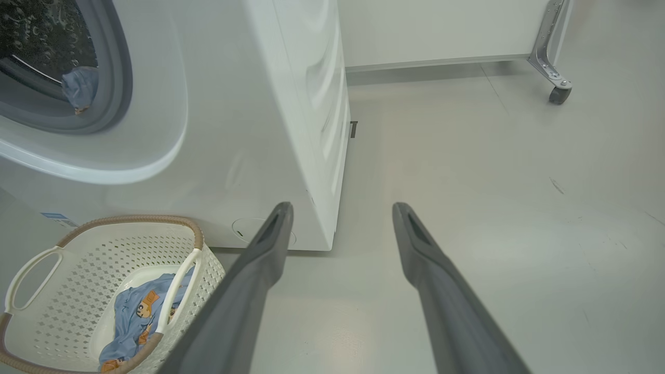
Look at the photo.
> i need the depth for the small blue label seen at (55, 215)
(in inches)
That's 19 inches.
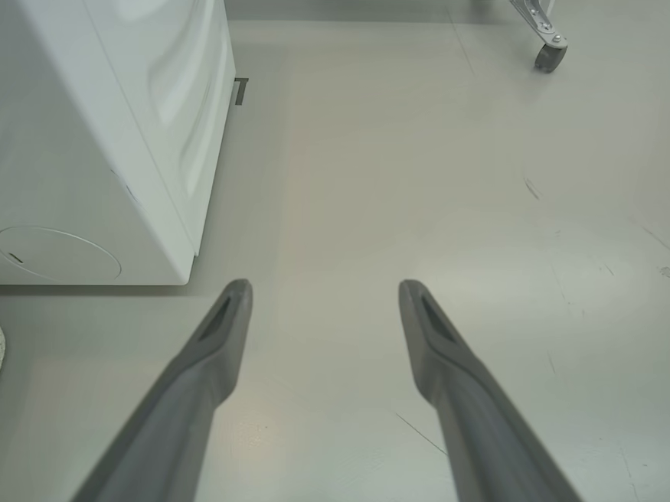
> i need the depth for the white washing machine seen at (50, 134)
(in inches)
That's 9 inches.
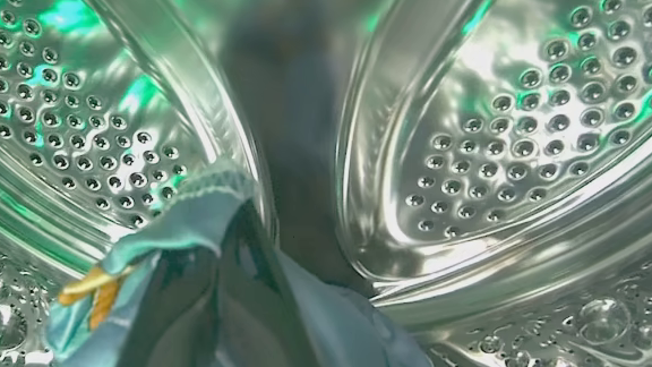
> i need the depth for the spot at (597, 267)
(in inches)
That's 14 inches.
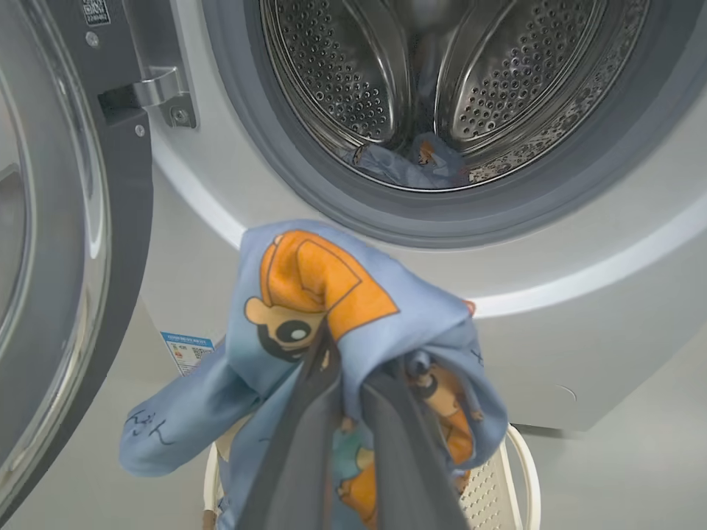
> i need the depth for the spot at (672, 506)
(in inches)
That's 18 inches.
